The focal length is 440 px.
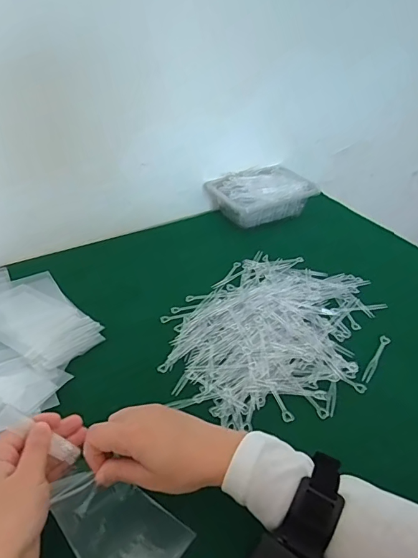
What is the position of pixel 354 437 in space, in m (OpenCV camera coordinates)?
(0.150, 0.163, 0.456)

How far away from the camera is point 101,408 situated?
481mm

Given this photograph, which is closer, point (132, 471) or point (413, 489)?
point (132, 471)

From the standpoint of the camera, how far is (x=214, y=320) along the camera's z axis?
58.6 cm

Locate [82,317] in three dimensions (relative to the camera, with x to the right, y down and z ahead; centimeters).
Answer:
(-16.5, 5.0, 57.8)

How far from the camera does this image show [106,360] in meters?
0.534

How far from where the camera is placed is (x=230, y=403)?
0.482 m

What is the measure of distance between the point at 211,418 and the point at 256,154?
536mm

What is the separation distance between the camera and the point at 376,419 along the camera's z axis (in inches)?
18.59

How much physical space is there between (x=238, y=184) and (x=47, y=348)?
431 millimetres

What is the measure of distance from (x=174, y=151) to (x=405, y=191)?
2.163ft

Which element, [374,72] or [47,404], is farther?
[374,72]

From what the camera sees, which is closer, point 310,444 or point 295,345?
point 310,444

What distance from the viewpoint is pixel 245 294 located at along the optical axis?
2.021 ft

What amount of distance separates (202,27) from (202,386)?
622mm

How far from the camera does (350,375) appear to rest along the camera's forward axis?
1.678 feet

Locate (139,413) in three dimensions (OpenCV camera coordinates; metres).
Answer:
(-0.059, 0.115, 0.380)

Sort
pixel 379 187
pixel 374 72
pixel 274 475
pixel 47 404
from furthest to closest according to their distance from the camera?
pixel 379 187 → pixel 374 72 → pixel 47 404 → pixel 274 475

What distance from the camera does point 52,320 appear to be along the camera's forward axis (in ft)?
1.884

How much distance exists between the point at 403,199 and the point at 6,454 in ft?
3.569

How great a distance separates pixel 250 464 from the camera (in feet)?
1.147

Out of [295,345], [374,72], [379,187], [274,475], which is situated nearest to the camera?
[274,475]

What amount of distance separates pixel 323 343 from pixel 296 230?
12.19 inches
